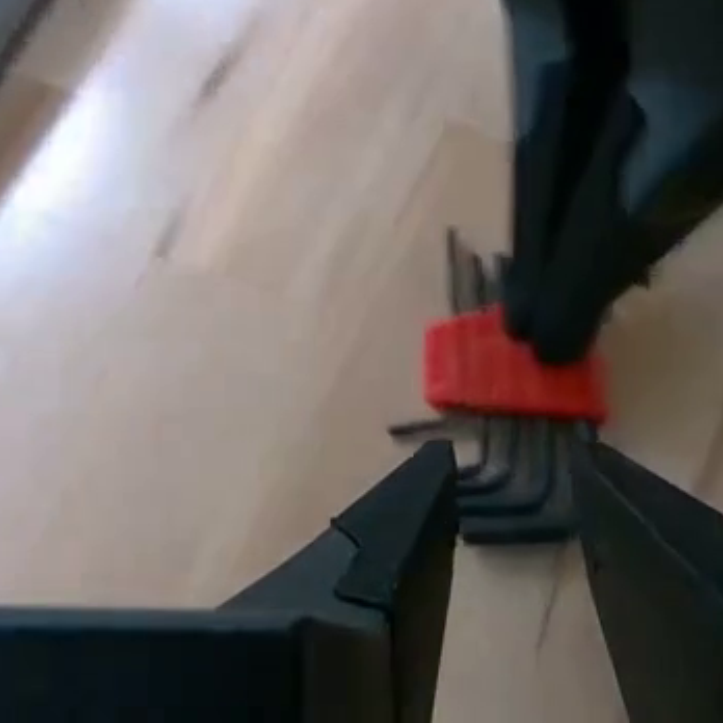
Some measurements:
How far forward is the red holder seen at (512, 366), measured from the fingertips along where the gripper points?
2.7cm
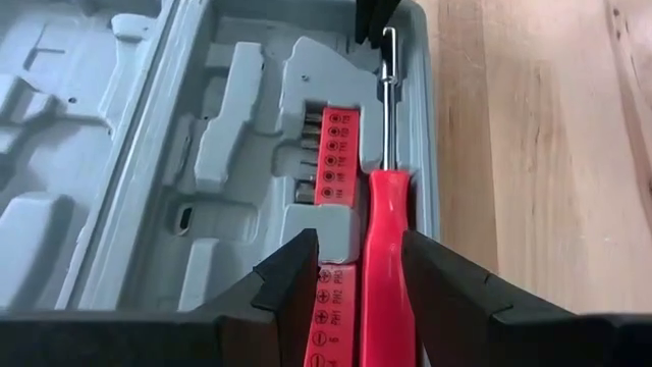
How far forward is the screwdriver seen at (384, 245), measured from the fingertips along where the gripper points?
1.1cm
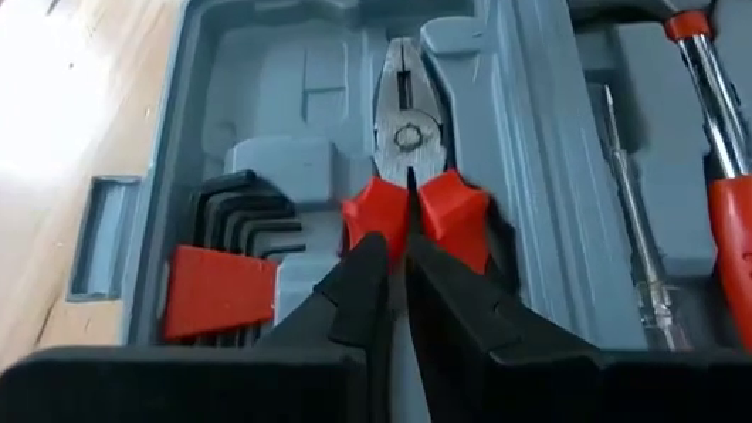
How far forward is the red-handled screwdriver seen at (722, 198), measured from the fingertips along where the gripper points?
2.1cm
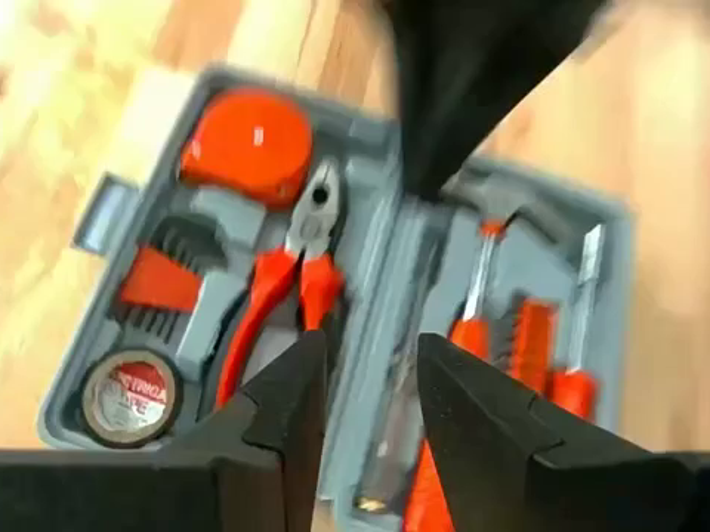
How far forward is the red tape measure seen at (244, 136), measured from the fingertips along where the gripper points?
15.4cm
